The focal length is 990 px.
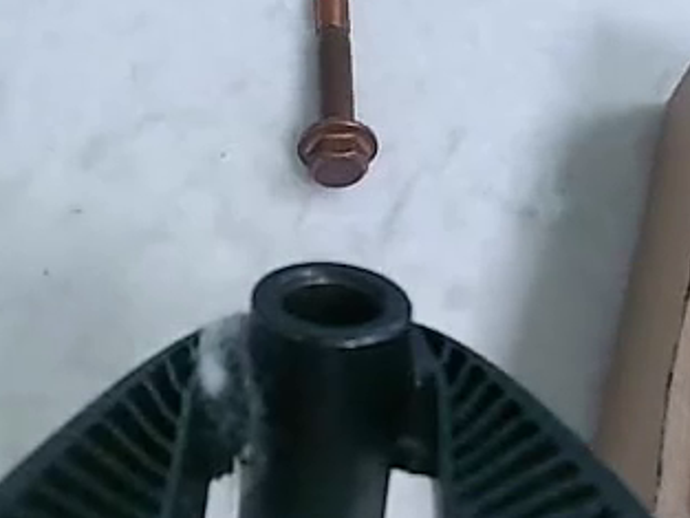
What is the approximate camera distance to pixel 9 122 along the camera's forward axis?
10.46 inches

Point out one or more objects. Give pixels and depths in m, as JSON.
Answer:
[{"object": "black sleeve", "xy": [327, 428], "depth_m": 0.119}]

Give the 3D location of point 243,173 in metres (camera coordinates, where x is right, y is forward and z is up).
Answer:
(-0.027, 0.265, 0.023)

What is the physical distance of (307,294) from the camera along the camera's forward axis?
12.8 cm

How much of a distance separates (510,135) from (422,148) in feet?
0.09

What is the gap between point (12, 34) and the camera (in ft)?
0.92

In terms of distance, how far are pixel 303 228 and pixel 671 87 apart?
0.401 feet

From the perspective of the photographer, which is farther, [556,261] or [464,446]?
[556,261]

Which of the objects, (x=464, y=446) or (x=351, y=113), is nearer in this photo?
(x=464, y=446)

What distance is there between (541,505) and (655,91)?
8.71 inches

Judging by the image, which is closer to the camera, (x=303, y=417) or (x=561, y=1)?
(x=303, y=417)

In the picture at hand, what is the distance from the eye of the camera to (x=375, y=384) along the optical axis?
0.12 m

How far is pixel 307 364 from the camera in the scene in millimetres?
115

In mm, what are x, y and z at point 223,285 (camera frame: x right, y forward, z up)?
(-30, 248, -7)

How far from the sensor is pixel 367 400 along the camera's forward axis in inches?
4.66

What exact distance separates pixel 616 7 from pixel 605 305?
107 millimetres

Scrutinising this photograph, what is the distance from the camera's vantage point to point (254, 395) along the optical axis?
4.75 inches

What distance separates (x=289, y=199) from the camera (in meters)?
0.26
